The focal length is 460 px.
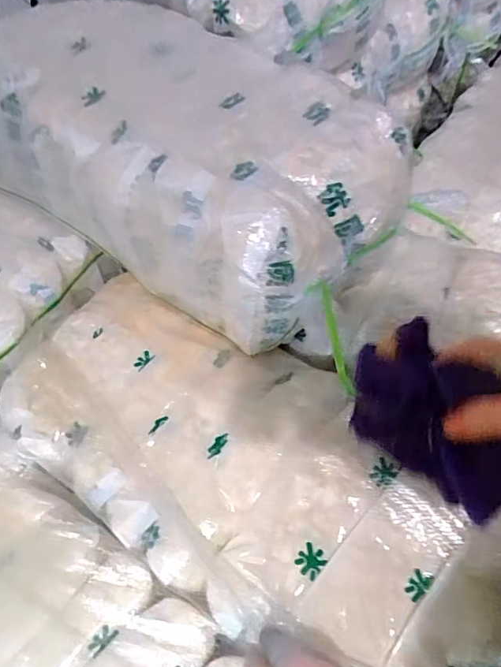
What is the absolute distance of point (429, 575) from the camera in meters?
0.411

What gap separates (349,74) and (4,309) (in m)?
0.696

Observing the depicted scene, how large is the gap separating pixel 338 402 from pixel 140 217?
28.5 centimetres

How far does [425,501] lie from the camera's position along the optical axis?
0.439 meters

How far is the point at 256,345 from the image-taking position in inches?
20.65

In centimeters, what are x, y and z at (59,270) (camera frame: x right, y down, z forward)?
(-26.8, -8.6, 64.5)

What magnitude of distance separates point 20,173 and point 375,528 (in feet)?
2.167

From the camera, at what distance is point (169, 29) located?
563mm

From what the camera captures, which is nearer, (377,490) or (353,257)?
(377,490)

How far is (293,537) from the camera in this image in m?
0.436

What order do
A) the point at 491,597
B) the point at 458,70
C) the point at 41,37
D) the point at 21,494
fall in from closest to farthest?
the point at 491,597
the point at 21,494
the point at 41,37
the point at 458,70

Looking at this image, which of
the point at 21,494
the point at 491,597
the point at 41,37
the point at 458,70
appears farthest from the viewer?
the point at 458,70

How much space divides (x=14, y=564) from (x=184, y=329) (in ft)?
1.025

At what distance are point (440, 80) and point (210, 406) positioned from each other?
1.072 meters

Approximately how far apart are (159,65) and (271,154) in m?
0.192

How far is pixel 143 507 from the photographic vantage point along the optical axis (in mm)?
454

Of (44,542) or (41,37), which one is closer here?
(44,542)

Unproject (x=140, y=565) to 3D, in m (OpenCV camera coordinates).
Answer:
(-0.112, 0.238, 0.447)

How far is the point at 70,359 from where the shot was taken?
1.800 ft

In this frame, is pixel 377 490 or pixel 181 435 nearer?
pixel 377 490

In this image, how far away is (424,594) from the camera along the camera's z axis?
0.408 metres

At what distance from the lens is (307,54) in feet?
2.450

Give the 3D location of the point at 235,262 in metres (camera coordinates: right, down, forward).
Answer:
(-0.015, -0.065, 0.438)
